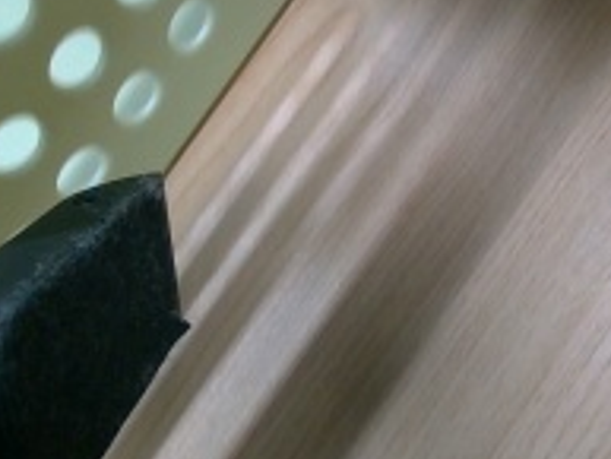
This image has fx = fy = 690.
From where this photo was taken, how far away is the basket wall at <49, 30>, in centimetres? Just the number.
9.6
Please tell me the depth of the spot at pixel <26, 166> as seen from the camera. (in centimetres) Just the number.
10.9
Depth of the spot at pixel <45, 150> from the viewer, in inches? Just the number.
4.3
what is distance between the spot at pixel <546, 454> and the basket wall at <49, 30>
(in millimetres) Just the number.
97
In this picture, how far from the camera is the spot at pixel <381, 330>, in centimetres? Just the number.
12.1
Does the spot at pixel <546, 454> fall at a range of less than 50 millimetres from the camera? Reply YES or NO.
NO
